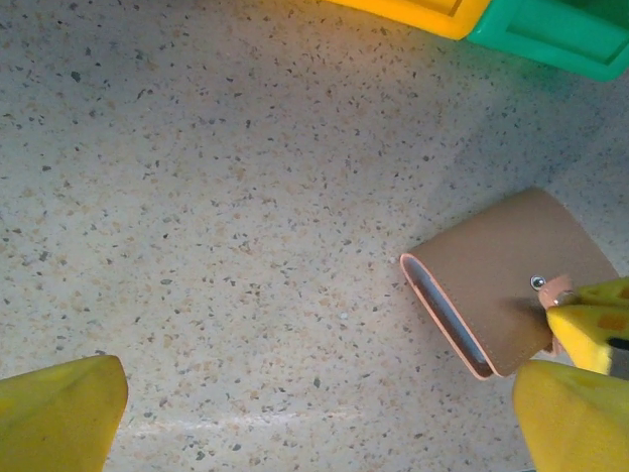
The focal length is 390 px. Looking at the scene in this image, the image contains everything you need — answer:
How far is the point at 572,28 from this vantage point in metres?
0.215

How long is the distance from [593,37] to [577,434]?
9.42 inches

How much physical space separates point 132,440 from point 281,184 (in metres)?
0.131

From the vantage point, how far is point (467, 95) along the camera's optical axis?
23.9 centimetres

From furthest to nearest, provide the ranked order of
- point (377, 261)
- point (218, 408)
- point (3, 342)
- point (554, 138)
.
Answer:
point (554, 138)
point (377, 261)
point (218, 408)
point (3, 342)

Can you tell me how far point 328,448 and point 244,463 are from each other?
0.043 meters

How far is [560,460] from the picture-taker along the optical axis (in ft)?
0.252

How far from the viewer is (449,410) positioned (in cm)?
23.0

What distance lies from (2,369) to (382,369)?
6.73 inches

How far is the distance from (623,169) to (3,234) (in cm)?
38.9

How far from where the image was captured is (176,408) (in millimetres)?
172

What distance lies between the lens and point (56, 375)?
7.9 cm

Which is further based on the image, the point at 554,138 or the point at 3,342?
the point at 554,138

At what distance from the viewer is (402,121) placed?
221 millimetres

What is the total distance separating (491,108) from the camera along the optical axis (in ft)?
0.810

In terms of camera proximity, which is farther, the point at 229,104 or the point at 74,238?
the point at 229,104

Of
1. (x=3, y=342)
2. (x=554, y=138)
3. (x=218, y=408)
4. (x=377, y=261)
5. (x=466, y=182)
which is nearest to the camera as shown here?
(x=3, y=342)

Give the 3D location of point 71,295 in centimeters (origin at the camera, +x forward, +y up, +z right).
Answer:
(15.8, -2.4, -9.9)

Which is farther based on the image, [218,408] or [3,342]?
[218,408]

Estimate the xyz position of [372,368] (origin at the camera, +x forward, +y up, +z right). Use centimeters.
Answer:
(21.1, -7.1, 3.1)

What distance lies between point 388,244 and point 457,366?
0.087 m

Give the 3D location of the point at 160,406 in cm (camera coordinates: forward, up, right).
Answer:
(17.0, -7.5, -6.7)

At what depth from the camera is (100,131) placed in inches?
6.41
